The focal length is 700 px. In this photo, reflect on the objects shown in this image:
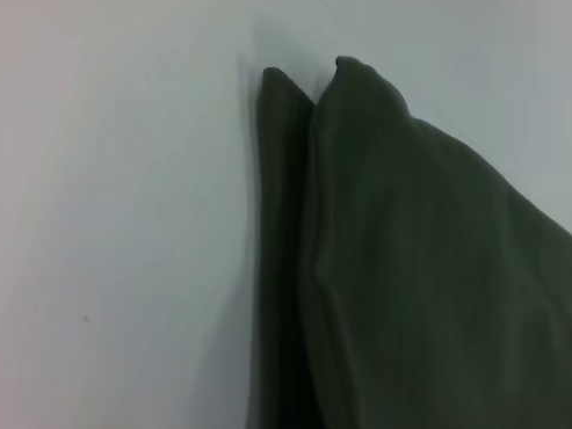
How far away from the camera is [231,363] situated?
0.201m

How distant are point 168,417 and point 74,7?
118 millimetres

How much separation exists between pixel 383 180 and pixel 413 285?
0.038 m

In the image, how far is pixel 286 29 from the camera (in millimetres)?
282

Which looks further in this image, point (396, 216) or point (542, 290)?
point (542, 290)

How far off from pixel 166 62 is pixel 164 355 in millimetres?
95

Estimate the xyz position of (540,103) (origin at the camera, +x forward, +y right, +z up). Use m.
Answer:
(0.479, 0.169, 0.074)

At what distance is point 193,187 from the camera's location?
0.214 meters

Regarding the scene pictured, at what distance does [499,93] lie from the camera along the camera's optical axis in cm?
43.2

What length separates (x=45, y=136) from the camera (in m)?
0.182

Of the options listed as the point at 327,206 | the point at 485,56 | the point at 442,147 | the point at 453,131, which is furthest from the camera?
the point at 485,56

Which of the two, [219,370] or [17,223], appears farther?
[219,370]

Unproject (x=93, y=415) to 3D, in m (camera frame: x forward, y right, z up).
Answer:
(0.164, -0.045, -0.047)

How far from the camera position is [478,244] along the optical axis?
26.9 cm

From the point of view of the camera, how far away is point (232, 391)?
197mm

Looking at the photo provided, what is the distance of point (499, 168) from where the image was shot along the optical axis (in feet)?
1.288

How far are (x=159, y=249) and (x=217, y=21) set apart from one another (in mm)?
96

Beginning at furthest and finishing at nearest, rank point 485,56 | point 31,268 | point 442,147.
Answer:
1. point 485,56
2. point 442,147
3. point 31,268

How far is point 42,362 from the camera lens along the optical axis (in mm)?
160

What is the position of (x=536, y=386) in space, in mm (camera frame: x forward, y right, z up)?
(270, 95, -65)

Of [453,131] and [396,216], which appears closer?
[396,216]

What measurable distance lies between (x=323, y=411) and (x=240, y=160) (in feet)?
0.282

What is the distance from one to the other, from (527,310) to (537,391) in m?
0.033
